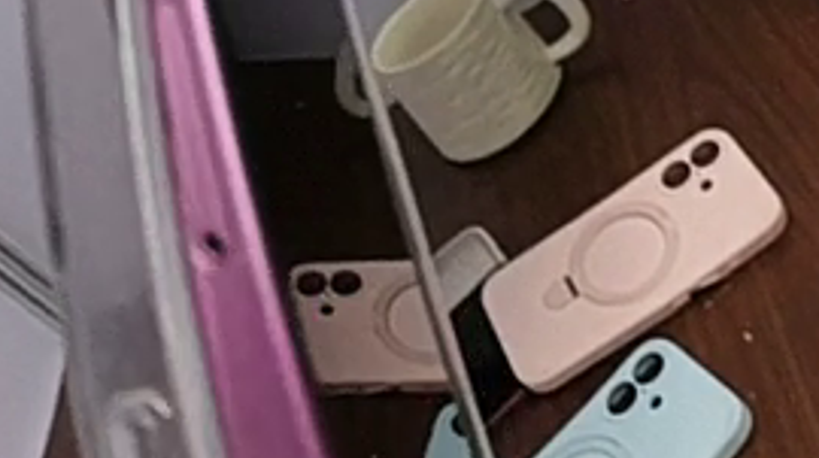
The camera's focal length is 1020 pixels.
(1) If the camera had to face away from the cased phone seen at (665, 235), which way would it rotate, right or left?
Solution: Left
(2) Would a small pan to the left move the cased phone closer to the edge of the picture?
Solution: Yes
